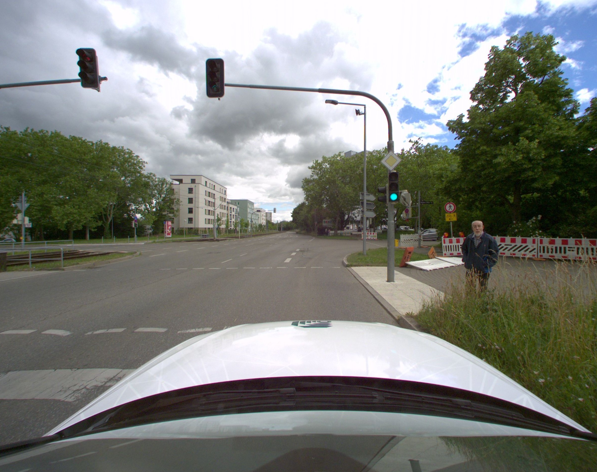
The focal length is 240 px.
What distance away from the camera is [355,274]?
8.21 meters

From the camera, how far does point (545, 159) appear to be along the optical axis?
1098 cm

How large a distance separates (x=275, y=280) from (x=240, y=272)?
1.87 metres

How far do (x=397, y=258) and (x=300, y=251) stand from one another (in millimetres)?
7131

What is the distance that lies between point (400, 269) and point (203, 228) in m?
73.8

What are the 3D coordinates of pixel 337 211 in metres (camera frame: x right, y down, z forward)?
(7.43, -4.54, 45.44)

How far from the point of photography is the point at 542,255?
11054 millimetres

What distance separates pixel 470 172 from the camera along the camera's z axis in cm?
1466

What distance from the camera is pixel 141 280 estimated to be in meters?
8.01

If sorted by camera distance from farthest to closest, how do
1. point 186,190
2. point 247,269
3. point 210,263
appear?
point 186,190 → point 210,263 → point 247,269

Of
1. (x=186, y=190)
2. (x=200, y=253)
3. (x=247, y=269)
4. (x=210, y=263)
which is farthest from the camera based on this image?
(x=186, y=190)

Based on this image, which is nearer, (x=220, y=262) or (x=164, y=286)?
(x=164, y=286)

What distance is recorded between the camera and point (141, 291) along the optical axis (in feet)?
21.5

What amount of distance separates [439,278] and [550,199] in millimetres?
12164

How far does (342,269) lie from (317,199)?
32883mm

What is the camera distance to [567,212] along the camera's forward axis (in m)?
12.4

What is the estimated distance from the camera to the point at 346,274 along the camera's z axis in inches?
322

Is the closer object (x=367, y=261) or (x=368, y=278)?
(x=368, y=278)

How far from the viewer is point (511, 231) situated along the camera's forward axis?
13106 millimetres

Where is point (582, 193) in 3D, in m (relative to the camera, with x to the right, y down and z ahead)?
(15.59, -2.30, 12.67)

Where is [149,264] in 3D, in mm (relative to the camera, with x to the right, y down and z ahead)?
(-7023, 1339, 11827)

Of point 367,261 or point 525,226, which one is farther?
point 525,226

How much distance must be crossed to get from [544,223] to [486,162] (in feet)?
18.8
